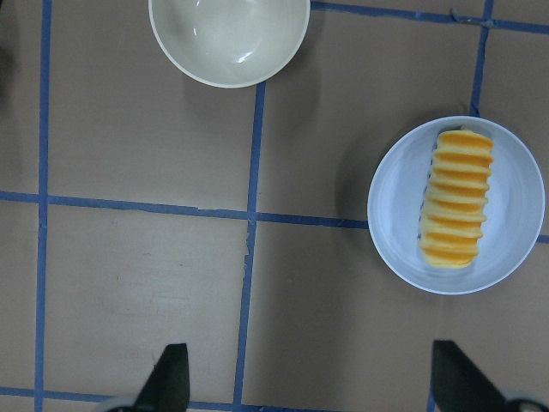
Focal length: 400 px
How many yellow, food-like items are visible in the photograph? There is one yellow, food-like item visible.
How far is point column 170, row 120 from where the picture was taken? Approx. 453 mm
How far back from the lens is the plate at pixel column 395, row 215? Approx. 468 mm
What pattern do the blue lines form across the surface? A grid pattern
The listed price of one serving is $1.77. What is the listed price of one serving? $1.77
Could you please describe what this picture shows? The picture shows a brownish-grey surface marked with blue lines, on which rest an empty white dish and another white dish holding a ridged yellow item, with dark gripper parts at the lower edge.
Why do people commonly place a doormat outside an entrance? A doormat allows people to wipe dirt and moisture from their shoes before entering.
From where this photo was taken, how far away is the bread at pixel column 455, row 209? Approx. 425 mm
